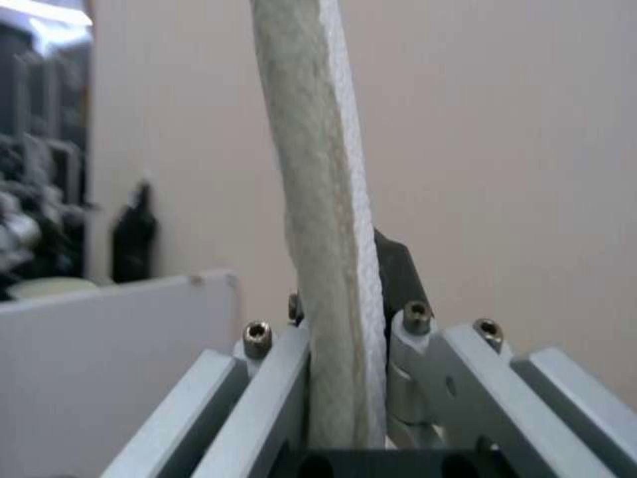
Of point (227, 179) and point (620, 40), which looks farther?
point (227, 179)

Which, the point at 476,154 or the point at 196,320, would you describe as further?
the point at 196,320

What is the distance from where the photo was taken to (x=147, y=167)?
4.720 ft

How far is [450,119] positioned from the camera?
0.771 metres

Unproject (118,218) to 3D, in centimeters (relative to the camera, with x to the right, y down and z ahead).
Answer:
(-92.7, -7.2, 147.3)

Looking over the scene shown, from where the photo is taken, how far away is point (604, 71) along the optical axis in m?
0.624

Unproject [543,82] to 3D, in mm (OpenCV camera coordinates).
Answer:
(469, -247, 675)

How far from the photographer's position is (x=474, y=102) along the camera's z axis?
2.439 ft

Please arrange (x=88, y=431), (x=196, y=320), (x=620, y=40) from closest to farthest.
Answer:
(x=620, y=40) < (x=88, y=431) < (x=196, y=320)

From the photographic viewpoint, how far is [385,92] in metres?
0.853

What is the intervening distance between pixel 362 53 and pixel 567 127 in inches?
19.56

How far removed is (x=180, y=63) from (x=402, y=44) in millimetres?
914

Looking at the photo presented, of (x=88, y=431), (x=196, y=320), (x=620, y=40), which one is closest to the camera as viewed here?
(x=620, y=40)

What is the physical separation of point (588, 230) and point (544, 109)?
205 mm

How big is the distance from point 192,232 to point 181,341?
40.9 cm

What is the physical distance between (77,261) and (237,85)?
4.179ft

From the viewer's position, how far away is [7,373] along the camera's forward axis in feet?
2.096

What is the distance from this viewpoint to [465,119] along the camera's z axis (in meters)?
0.755

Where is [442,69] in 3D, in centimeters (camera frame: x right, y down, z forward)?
(29.6, -30.7, 77.6)

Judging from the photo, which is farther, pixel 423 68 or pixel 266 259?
pixel 266 259

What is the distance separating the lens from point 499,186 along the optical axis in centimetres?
72.4

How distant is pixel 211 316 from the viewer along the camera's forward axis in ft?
3.512

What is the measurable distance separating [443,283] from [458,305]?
5.1 cm
